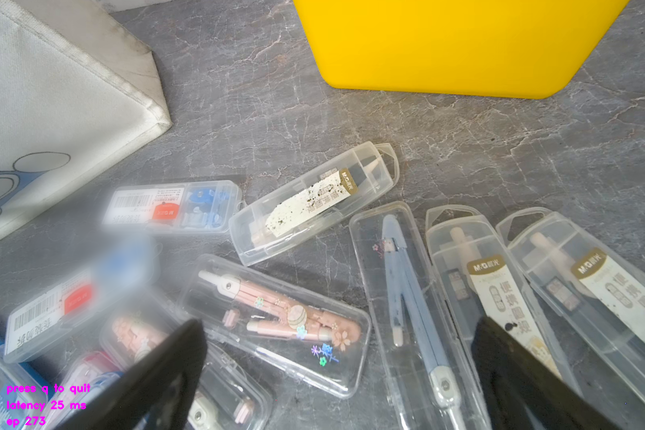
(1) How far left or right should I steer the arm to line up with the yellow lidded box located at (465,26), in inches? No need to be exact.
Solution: 3 inches right
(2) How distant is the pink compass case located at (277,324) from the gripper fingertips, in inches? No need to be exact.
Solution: 4 inches
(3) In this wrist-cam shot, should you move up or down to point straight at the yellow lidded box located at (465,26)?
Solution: Up
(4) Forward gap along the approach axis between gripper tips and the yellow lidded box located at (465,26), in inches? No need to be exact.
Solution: 5 inches
